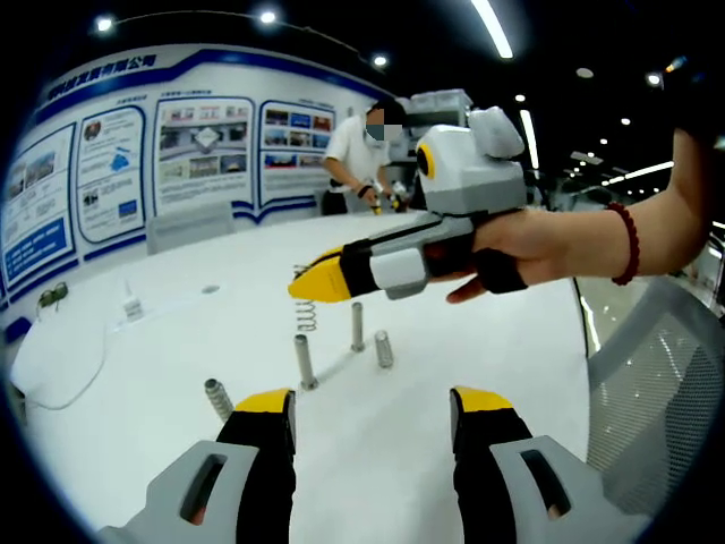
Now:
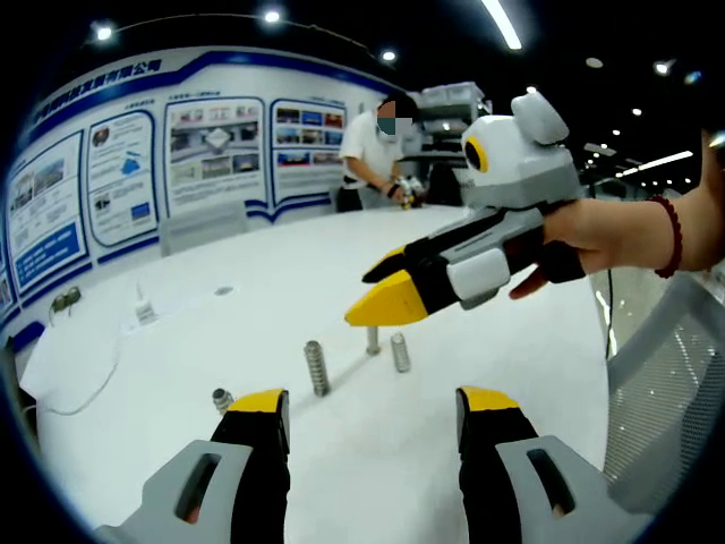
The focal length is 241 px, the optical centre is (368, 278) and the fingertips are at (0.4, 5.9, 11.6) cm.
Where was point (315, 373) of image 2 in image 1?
[303, 367]
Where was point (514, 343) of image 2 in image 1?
[496, 343]
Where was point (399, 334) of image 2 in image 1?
[382, 332]
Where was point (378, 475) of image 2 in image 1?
[368, 467]
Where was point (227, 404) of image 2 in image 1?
[220, 395]
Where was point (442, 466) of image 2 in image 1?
[430, 459]
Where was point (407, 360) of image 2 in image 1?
[390, 356]
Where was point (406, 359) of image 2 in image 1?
[389, 356]
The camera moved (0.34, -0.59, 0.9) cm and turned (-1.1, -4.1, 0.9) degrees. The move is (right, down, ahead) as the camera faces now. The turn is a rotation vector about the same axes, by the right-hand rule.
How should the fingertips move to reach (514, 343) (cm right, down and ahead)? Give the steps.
Same point in image 1: (496, 343)
Lens distortion: too large to triangulate
Estimated depth ≈ 25.2 cm
Right of the camera ≈ 18.3 cm
Down from the camera ≈ 8.2 cm
From the fingertips = (right, down, depth) - fingertips = (18.3, 8.2, 25.2) - (0.4, 5.9, 11.6) = (17.9, 2.3, 13.6) cm
If I closed now, would that point be between the fingertips? no
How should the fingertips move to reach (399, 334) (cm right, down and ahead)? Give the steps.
Same point in image 1: (382, 332)
Lens distortion: small
Without the rotation = (382, 332) rotated by (1.1, 4.1, -0.9) degrees = (400, 327)
Parallax in y = 327 - 334 = -7 px, too small to triangulate
Estimated depth ≈ 27.4 cm
Right of the camera ≈ 3.6 cm
Down from the camera ≈ 6.6 cm
From the fingertips = (right, down, depth) - fingertips = (3.6, 6.6, 27.4) - (0.4, 5.9, 11.6) = (3.2, 0.7, 15.8) cm
If I closed now, would that point be between the fingertips? no
